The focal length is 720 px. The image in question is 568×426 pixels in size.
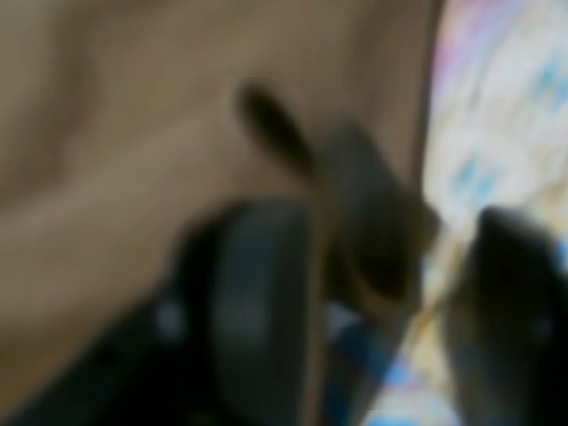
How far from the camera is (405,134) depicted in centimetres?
15.8

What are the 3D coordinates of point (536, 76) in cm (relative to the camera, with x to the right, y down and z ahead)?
(5.9, -3.2, 16.4)

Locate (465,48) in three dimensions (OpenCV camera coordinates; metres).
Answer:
(0.042, -0.037, 0.165)

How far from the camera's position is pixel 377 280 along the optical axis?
15.6 centimetres

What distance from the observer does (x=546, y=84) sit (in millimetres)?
163

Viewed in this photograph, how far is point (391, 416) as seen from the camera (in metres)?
0.168

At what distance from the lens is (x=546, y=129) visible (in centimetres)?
16.2

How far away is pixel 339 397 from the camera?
17.3 centimetres

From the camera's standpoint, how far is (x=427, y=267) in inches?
6.06

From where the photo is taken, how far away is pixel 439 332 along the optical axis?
0.154 metres

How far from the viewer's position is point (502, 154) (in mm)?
166
